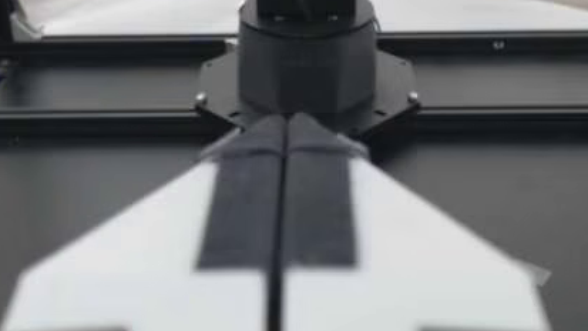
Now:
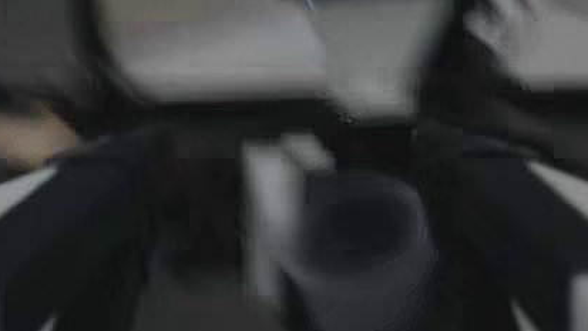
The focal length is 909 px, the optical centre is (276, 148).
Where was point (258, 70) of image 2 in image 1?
[147, 10]
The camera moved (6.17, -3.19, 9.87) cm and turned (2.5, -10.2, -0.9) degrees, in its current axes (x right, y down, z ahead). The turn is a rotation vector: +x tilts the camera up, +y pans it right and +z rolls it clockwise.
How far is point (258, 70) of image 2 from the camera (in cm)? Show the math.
In image 1: (147, 10)
Lens distortion: small
Corrected for the turn = (147, 10) rotated by (-2.5, 10.2, 0.9) degrees = (312, 51)
Disparity in x = 312 - 258 = 54 px
Pixels from centre = 312 - 276 = 36 px
Depth = (focal length * move right - pixels from centre * move ahead) / disparity = (909 * 6.17 - 36 * 9.87) / 54 = (5608.53 - 355.32) / 54 = 5253.21 / 54 = 97.3 cm
